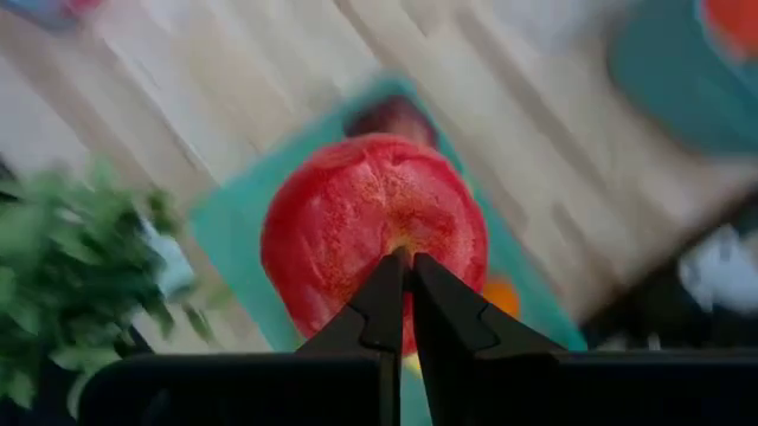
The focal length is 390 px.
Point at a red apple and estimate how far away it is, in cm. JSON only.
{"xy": [374, 197], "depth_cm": 11.4}
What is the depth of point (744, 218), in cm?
31.6
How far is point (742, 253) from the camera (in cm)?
30.6
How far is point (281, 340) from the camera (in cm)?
34.5
